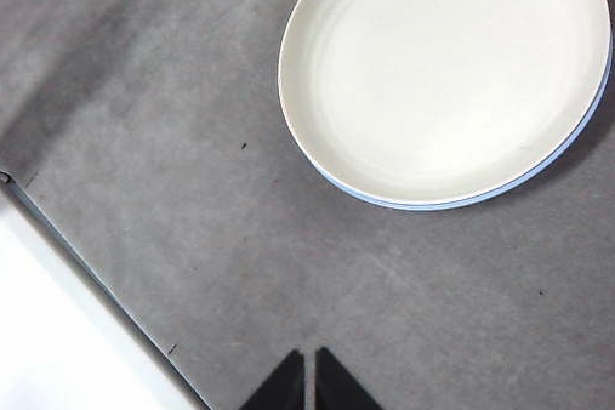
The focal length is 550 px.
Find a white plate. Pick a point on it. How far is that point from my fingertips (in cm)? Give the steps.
Where the fingertips would meet: at (311, 367), depth ≈ 12.3 cm
White plate: at (444, 70), depth ≈ 36.2 cm
Ahead = object depth - fingertip depth = 36.2 - 12.3 = 23.9 cm
Right of the fingertips ≈ 9.0 cm
Down from the fingertips ≈ -13.9 cm
Straight-line distance = √(ahead² + right² + down²) = √(23.9² + 9.0² + (-13.9)²) = 29.1 cm
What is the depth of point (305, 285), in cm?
36.2
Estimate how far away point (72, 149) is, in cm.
47.3
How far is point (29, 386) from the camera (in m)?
0.414
